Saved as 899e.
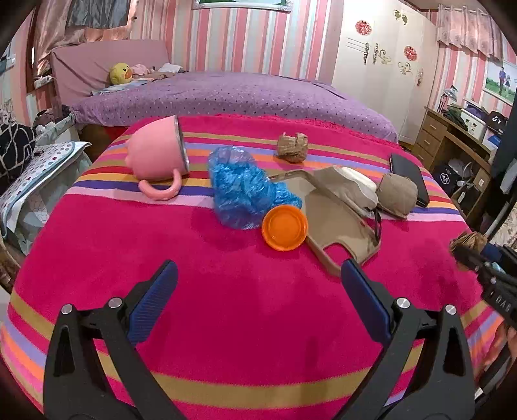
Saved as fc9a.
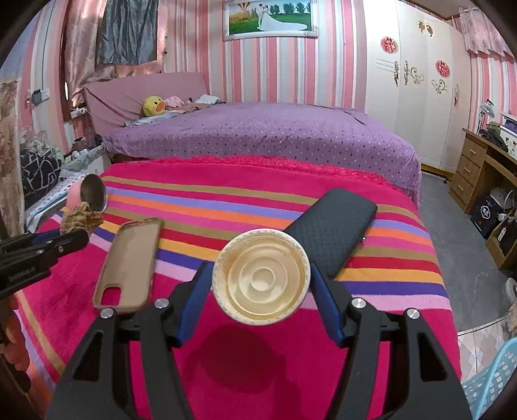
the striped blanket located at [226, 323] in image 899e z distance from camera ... 120 millimeters
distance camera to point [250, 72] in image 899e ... 2299 millimeters
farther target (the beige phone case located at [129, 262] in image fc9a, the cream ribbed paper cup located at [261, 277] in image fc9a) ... The beige phone case
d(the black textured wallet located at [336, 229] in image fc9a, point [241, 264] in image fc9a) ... 146 millimeters
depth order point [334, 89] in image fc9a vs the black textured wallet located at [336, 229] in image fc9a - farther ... Point [334, 89] in image fc9a
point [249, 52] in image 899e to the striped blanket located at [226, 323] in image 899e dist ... 2924 millimeters
